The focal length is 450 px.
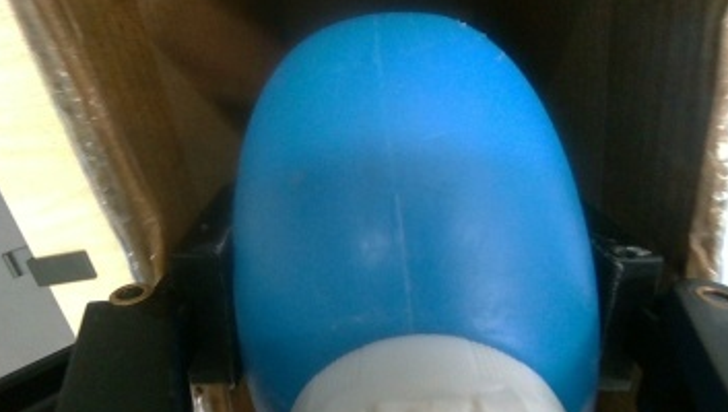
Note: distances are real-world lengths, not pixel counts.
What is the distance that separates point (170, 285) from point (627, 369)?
0.262ft

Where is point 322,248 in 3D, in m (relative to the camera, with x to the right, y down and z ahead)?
(-0.006, 0.006, 0.068)

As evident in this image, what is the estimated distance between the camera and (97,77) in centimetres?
7.0

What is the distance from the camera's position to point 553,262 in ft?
0.23

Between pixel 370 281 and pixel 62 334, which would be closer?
pixel 370 281

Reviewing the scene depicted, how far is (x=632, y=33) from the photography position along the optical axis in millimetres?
86

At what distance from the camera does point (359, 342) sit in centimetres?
6.4

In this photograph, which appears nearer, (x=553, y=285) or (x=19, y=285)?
(x=553, y=285)

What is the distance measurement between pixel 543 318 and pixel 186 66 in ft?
0.30

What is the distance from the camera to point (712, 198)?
0.246ft

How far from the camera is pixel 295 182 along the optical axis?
0.07 metres

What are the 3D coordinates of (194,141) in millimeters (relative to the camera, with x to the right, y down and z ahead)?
(-37, -14, 97)

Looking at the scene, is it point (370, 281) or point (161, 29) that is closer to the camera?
point (370, 281)

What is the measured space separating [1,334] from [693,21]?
59.78 inches

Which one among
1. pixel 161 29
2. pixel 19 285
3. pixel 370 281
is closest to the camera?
pixel 370 281

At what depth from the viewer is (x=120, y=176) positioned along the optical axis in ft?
0.24

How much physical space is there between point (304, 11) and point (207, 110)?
13.0 cm

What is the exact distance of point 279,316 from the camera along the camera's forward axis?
69 millimetres

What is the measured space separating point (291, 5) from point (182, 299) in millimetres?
187

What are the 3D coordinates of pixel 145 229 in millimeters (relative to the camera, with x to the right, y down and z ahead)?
(-38, 4, 76)

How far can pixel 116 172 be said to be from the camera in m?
0.07

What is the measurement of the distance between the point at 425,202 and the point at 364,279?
14 mm

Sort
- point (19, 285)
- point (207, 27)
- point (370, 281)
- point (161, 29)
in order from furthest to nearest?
point (19, 285), point (207, 27), point (161, 29), point (370, 281)
